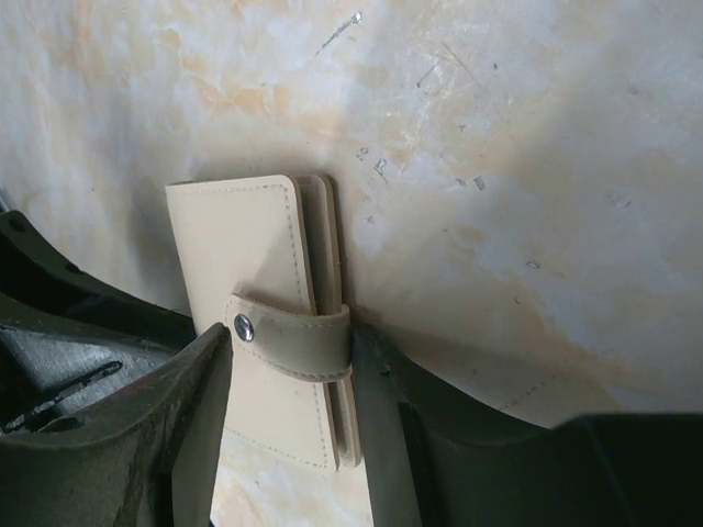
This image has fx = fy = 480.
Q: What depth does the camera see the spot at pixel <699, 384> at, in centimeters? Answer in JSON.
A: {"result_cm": 9.8}
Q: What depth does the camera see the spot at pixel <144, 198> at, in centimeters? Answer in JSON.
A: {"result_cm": 22.6}
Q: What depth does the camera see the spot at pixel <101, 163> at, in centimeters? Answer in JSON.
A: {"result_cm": 24.8}
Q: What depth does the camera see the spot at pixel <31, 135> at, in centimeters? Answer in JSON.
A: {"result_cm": 31.2}
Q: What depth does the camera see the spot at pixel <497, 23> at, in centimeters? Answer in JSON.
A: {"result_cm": 10.3}
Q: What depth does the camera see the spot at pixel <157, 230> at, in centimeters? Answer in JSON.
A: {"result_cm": 22.6}
